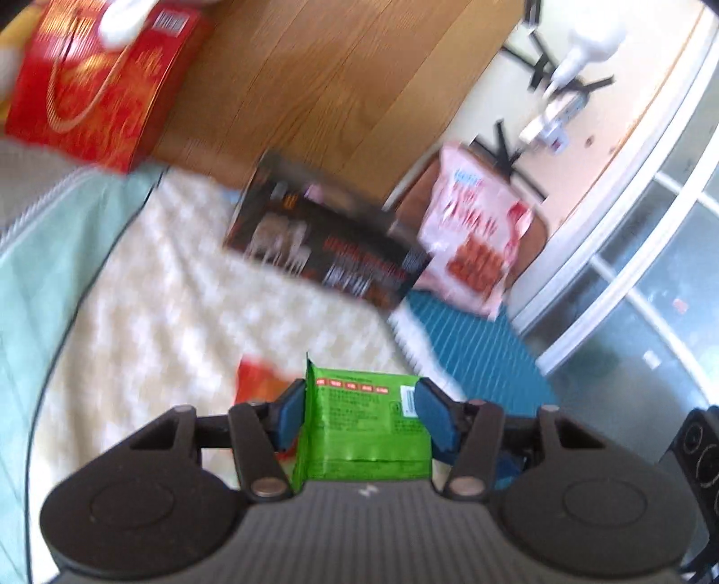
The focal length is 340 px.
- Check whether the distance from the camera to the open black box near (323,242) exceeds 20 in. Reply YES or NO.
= NO.
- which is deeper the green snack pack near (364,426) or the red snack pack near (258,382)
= red snack pack
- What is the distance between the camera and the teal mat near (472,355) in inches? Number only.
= 16.2
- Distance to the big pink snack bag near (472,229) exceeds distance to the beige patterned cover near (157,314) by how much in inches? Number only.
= 10.9
